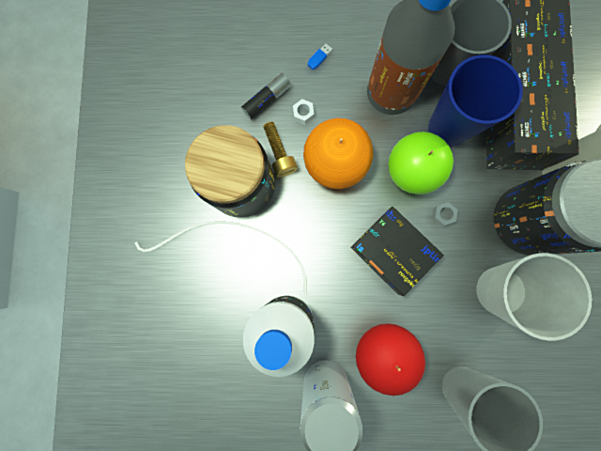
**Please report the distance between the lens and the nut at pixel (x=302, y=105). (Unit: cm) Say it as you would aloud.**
forty-seven centimetres

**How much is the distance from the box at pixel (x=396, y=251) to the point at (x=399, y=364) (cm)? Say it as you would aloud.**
twelve centimetres

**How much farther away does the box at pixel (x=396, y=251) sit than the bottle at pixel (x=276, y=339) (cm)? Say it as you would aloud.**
thirteen centimetres

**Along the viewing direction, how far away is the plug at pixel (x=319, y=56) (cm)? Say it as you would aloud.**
forty-seven centimetres

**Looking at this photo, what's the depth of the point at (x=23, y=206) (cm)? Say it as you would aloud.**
one hundred nineteen centimetres

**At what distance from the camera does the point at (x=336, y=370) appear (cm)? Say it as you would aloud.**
thirty-nine centimetres

